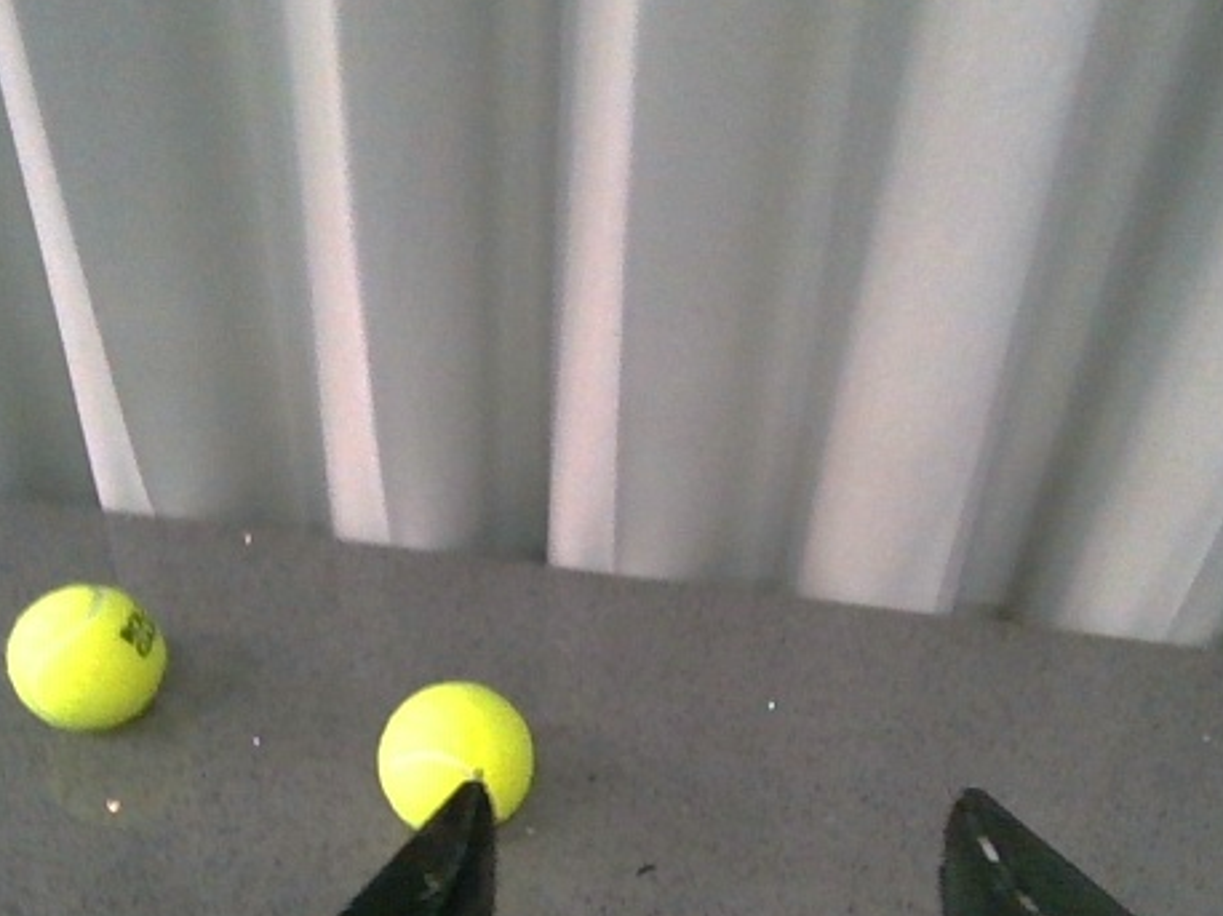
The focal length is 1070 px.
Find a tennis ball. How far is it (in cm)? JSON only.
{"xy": [89, 655], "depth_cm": 49.5}
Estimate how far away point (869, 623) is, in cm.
65.6
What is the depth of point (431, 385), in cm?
61.9
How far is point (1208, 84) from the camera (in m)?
0.507
